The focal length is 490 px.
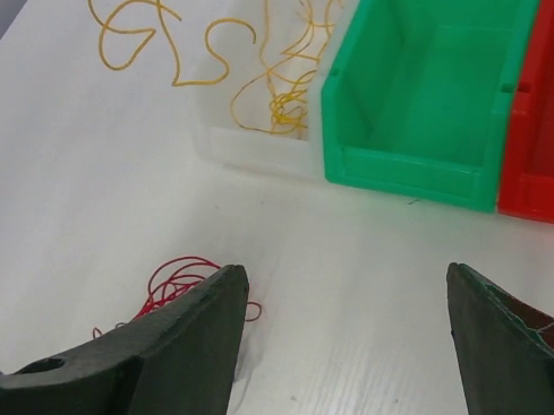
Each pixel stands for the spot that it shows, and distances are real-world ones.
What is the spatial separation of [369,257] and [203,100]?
0.179 metres

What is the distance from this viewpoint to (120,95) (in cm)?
54.2

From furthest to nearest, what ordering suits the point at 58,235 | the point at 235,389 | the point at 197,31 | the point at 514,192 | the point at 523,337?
the point at 197,31
the point at 58,235
the point at 235,389
the point at 514,192
the point at 523,337

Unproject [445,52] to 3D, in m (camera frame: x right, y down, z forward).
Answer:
(0.138, -0.127, 0.386)

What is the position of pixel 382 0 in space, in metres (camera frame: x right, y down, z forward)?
(0.077, -0.151, 0.350)

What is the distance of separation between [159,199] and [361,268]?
20.4 centimetres

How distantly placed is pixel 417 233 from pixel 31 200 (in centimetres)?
39.3

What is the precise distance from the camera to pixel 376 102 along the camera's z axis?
1.234 ft

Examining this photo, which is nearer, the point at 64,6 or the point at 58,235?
the point at 58,235

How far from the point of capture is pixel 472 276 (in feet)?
0.400

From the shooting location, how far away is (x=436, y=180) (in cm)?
30.5

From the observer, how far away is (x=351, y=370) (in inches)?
12.40

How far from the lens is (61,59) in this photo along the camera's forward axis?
61.7 cm

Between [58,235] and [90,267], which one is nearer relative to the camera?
[90,267]

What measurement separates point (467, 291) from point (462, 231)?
0.218 metres

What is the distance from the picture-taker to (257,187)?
413 millimetres

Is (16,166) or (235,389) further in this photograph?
(16,166)

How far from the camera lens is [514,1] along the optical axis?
13.49 inches

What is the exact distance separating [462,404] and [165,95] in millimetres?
394

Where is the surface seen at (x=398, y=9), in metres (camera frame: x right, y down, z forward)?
(0.096, -0.155, 0.376)

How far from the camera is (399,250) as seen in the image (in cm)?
33.5

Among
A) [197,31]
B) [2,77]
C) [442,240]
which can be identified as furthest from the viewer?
[2,77]

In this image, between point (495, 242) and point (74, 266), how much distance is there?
1.178 ft
